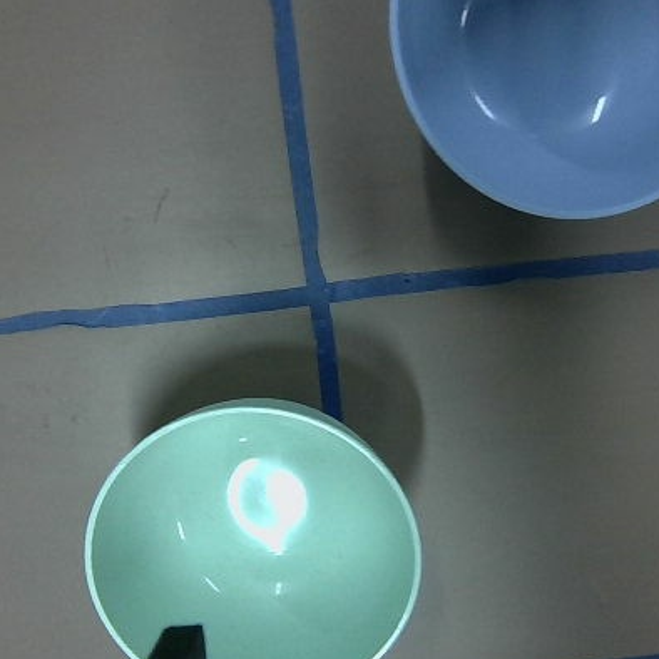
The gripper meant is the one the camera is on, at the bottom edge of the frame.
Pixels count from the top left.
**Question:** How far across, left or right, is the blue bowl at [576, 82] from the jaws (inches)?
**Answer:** Right: 3.1 in

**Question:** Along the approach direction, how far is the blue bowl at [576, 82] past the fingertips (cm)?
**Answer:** Approx. 21.8 cm

